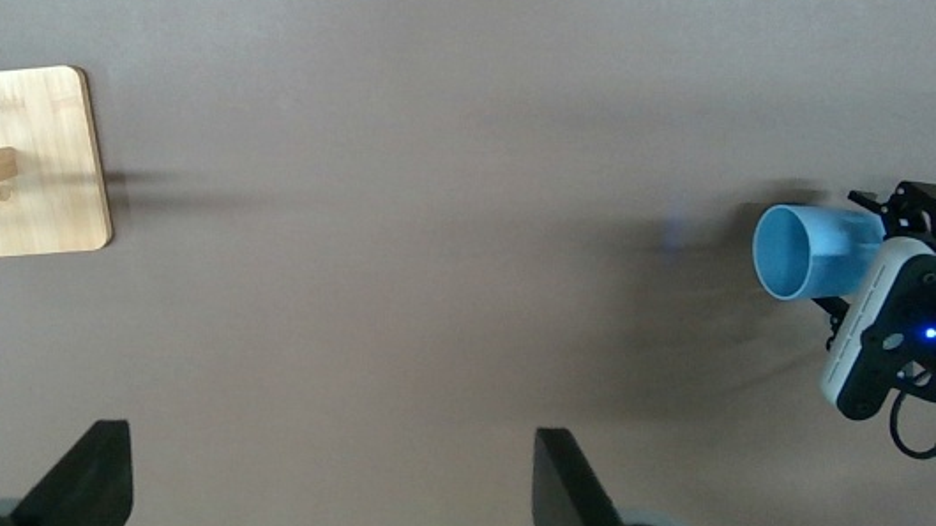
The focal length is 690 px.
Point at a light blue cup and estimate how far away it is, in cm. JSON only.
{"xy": [813, 251], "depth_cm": 49.7}
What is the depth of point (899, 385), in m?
0.44
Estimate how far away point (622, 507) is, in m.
0.67
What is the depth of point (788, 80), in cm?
57.4
